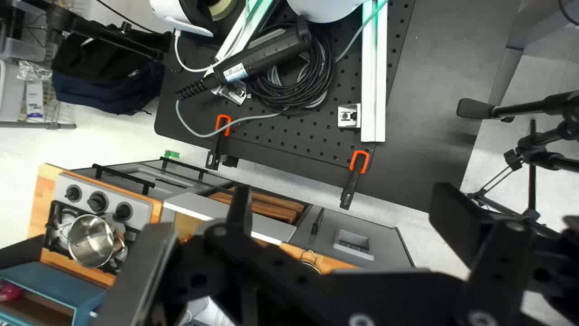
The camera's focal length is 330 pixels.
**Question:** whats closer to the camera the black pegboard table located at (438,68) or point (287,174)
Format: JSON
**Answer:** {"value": "black pegboard table located at (438,68)"}

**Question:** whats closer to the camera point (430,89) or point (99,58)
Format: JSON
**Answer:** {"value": "point (430,89)"}

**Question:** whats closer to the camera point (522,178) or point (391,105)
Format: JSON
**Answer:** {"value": "point (391,105)"}

